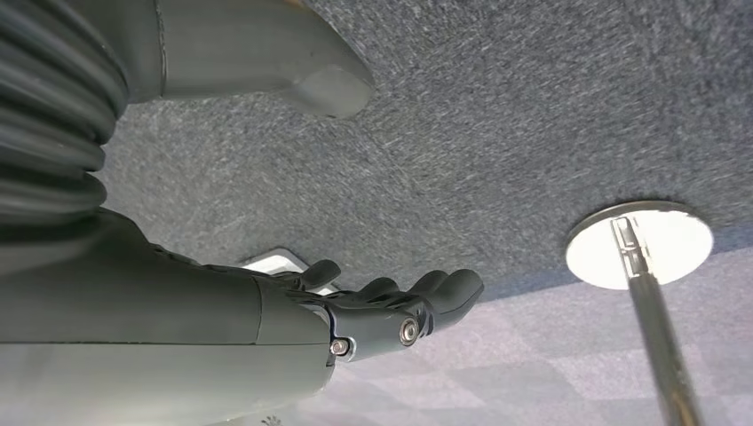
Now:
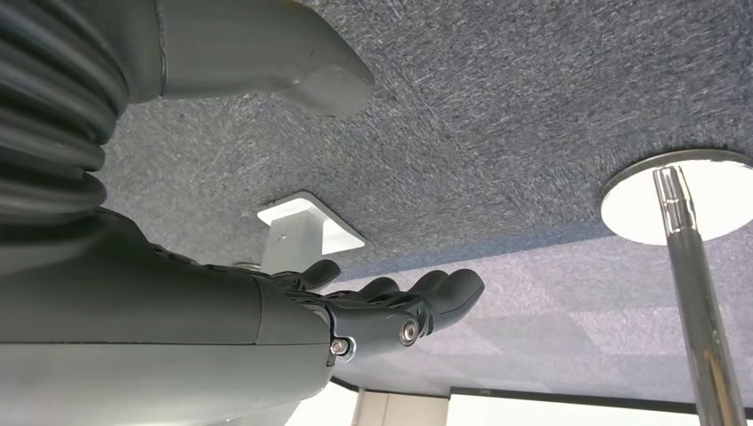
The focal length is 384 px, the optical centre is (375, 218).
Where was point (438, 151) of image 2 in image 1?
[410, 207]
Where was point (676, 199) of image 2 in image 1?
[632, 246]
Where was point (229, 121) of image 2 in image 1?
[206, 182]
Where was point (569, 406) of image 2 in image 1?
out of view
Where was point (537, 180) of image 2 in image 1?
[505, 232]
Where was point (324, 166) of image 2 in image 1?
[300, 223]
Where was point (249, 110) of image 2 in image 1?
[226, 172]
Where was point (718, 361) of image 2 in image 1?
[686, 404]
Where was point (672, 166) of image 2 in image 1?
[626, 216]
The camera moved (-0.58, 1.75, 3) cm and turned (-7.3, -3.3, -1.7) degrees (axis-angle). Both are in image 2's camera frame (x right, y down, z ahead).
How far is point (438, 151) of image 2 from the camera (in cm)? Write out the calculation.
Match in image 1: (410, 207)
Lens distortion: small
Without the rotation = (410, 207) rotated by (7.3, 3.3, 1.7) degrees = (434, 159)
Shift in y = 159 − 151 = 8 px, too small to triangulate
Depth by eye ≈ 105.4 cm
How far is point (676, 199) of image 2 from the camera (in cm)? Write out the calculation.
Match in image 1: (632, 246)
Lens distortion: small
Without the rotation = (632, 246) rotated by (7.3, 3.3, 1.7) degrees = (664, 205)
Shift in x = 664 − 676 = -12 px
Pixels from centre = 664 − 375 = 289 px
Depth = (focal length × move right − pixels from centre × move ahead) ÷ shift = (384 × (-0.58) − 289 × 3) ÷ (-12) = (-222.72 − 867) ÷ (-12) = -1089.72 ÷ (-12) = 90.8 cm
